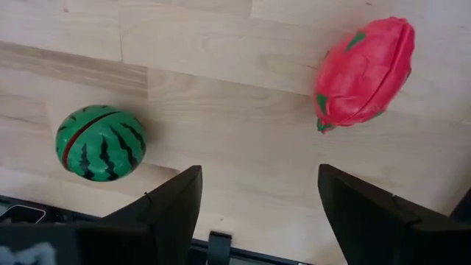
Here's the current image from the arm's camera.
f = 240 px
<question>From the wrist camera's view, which side of the watermelon faces away from the gripper: left or right?</question>
<answer>left</answer>
<question>Going straight to the watermelon from the strawberry located at 365,71, does the wrist move toward the image's left or right side?</question>
<answer>left</answer>
